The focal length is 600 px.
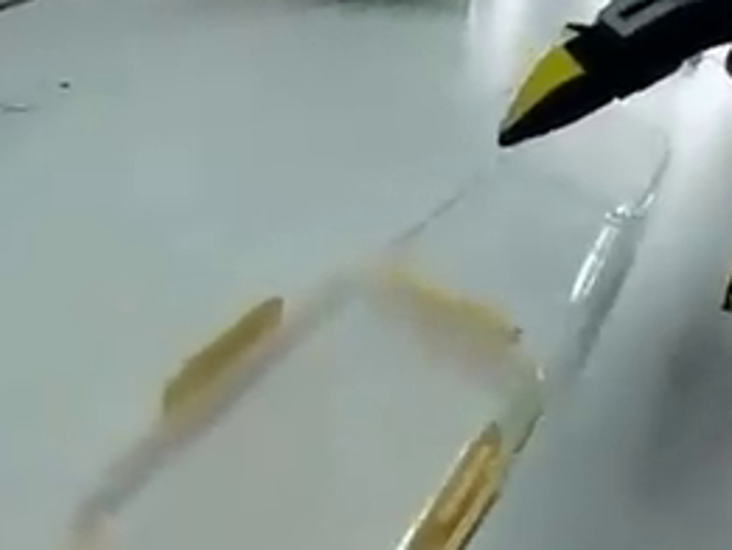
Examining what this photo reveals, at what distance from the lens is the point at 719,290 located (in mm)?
324

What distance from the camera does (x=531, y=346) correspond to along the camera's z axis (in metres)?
0.261

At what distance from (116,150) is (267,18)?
1.313ft

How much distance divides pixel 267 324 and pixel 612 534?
0.491ft

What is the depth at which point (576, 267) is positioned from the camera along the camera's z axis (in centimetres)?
31.7

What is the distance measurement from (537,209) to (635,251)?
0.067 metres

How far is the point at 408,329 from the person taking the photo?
26.1 cm

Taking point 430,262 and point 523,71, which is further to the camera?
point 523,71

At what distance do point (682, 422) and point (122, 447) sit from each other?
235mm

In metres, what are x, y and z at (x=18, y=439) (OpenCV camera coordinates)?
(-0.137, 0.056, 0.197)

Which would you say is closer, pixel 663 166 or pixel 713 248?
pixel 713 248

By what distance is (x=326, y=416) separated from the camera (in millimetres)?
219

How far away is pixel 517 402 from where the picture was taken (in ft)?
0.764

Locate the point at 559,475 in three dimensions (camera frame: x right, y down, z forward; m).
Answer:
(0.073, 0.074, 0.206)

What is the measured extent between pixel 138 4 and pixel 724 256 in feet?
2.726

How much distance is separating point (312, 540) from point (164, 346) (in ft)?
0.358

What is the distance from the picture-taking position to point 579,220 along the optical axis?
361 millimetres

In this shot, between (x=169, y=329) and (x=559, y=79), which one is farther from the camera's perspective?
(x=169, y=329)

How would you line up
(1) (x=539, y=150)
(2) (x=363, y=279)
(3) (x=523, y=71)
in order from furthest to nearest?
(3) (x=523, y=71), (1) (x=539, y=150), (2) (x=363, y=279)

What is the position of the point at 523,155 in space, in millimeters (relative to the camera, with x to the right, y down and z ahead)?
(113, -91, 425)

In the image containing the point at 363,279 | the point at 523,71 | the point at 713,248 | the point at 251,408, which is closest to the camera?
the point at 251,408

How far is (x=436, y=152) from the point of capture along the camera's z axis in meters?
0.409

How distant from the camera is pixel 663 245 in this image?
0.354m
